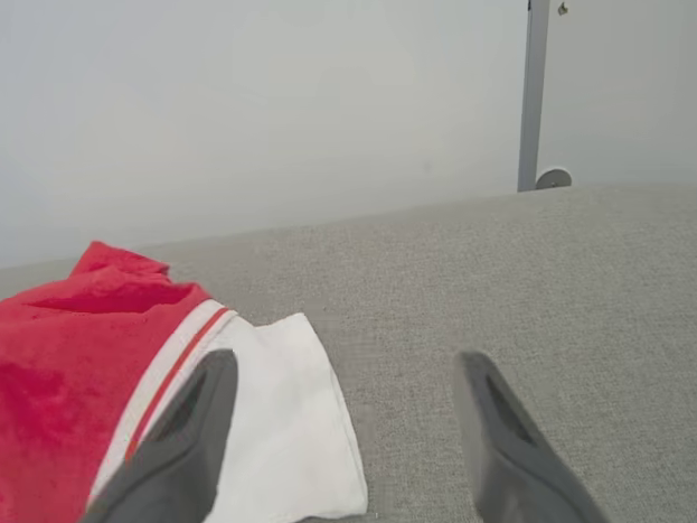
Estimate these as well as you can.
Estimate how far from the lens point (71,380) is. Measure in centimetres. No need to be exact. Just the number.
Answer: 26
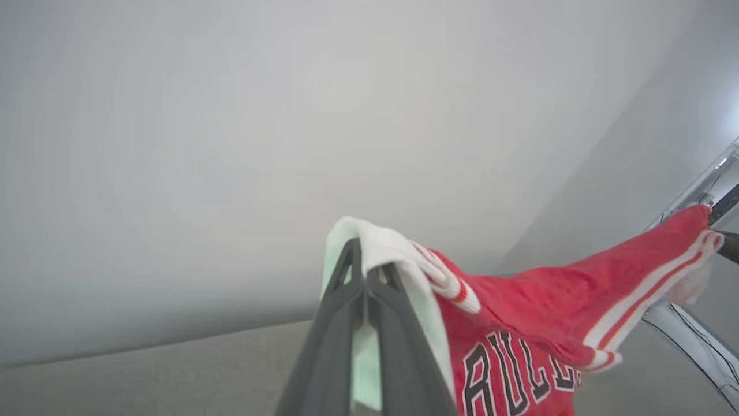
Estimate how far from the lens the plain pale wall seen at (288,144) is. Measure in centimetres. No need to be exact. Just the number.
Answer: 30
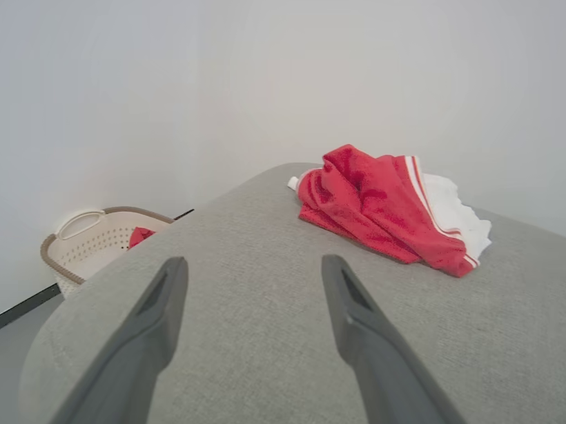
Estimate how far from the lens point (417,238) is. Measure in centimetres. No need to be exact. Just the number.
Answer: 34
